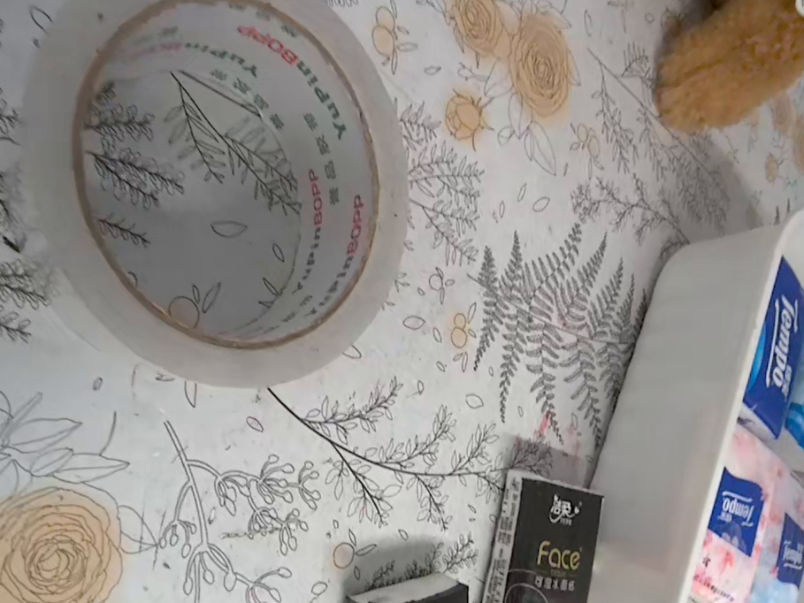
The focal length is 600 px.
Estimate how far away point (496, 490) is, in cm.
26.7
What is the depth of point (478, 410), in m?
0.26
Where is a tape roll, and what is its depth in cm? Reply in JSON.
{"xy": [215, 156], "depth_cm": 18.7}
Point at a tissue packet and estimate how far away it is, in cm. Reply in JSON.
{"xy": [787, 307], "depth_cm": 28.5}
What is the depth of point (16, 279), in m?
0.16
